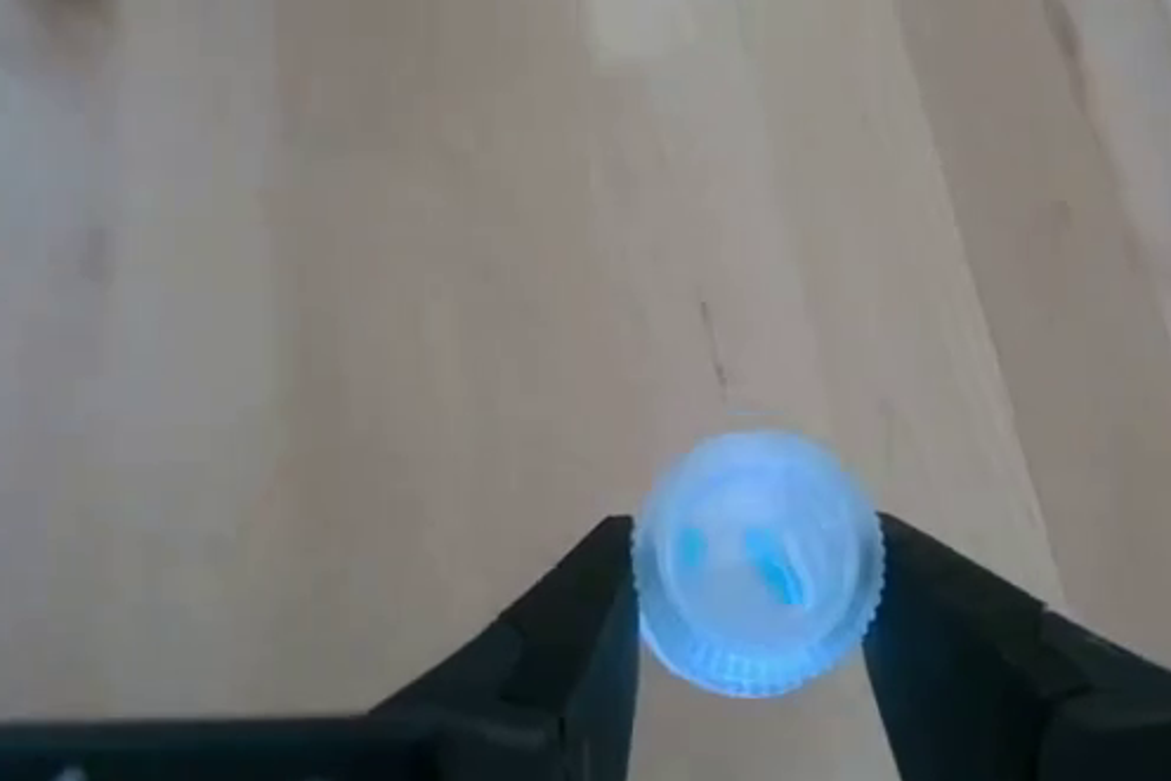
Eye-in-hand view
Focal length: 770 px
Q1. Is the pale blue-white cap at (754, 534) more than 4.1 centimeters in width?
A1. No

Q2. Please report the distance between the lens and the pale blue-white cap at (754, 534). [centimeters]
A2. 9.1 centimeters

